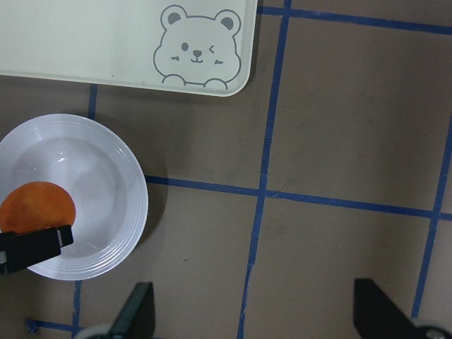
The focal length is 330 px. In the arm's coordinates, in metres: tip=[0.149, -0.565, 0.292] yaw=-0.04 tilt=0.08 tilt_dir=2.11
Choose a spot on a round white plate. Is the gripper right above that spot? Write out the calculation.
Round white plate: at (68, 151)
Where the gripper would land: (246, 201)
Gap right in the image ≈ -0.238 m
Gap up in the image ≈ 0.074 m
Image right, in the arm's axes = (cos(yaw), sin(yaw)) = (cos(-0.04), sin(-0.04)) = (0.999, -0.040)
Image up, in the arm's axes = (-sin(yaw), cos(yaw)) = (0.040, 0.999)
Move = gap right · image right + gap up · image up = -0.238 · (0.999, -0.040) + 0.074 · (0.040, 0.999) = (-0.235, 0.083) m
Goal = tip + move = (0.149, -0.565) + (-0.235, 0.083) = (-0.086, -0.482) m
Distance to move = √((-0.235)² + 0.083²) = 0.249 m
Lined up (within 0.02 m)? 0.249 ≥ 0.02, so no
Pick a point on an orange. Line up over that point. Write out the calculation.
Orange: at (39, 205)
Where the gripper would land: (246, 201)
Gap right in the image ≈ -0.228 m
Gap up in the image ≈ 0.014 m
Image right, in the arm's axes = (cos(yaw), sin(yaw)) = (cos(-0.04), sin(-0.04)) = (0.999, -0.040)
Image up, in the arm's axes = (-sin(yaw), cos(yaw)) = (0.040, 0.999)
Move = gap right · image right + gap up · image up = -0.228 · (0.999, -0.040) + 0.014 · (0.040, 0.999) = (-0.227, 0.023) m
Goal = tip + move = (0.149, -0.565) + (-0.227, 0.023) = (-0.078, -0.542) m
Distance to move = √((-0.227)² + 0.023²) = 0.228 m
Lined up already (within 0.02 m)? 0.228 ≥ 0.02, so no
